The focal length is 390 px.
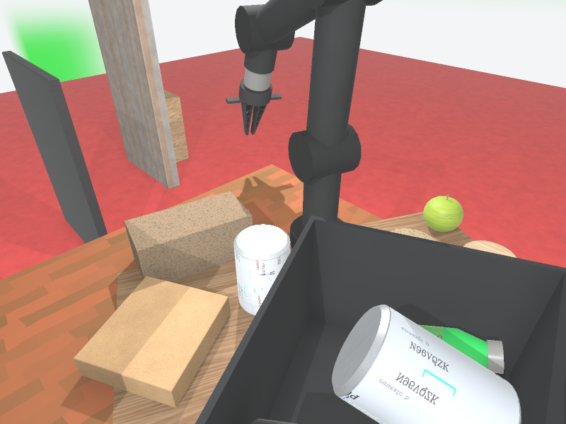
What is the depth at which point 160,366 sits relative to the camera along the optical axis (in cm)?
44.5

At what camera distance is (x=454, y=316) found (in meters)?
0.450

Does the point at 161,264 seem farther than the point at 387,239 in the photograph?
Yes

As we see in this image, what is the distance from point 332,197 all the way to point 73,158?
3.826 feet

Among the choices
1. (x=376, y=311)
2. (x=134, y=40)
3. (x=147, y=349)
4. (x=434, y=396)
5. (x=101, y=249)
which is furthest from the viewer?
(x=134, y=40)

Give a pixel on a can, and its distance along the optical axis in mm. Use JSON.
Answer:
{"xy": [259, 263], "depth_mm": 488}

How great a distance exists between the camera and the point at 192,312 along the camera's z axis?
0.510 metres

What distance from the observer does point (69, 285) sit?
598 mm

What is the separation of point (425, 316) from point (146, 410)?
336 millimetres

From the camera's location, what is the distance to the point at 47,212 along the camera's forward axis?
2.119 metres

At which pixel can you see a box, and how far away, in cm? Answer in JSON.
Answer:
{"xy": [155, 340], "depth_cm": 47.4}

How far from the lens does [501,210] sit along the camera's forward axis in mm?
2125

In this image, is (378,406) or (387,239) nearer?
(378,406)

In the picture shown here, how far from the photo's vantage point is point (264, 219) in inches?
29.26

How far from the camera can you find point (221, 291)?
0.588 metres

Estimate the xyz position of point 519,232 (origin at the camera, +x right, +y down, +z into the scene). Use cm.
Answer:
(118.1, 10.1, 196.7)

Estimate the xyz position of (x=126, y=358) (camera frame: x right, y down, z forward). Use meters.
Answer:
(-0.179, 0.169, 0.453)

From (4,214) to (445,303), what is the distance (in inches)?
92.67

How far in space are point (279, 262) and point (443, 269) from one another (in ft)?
0.628
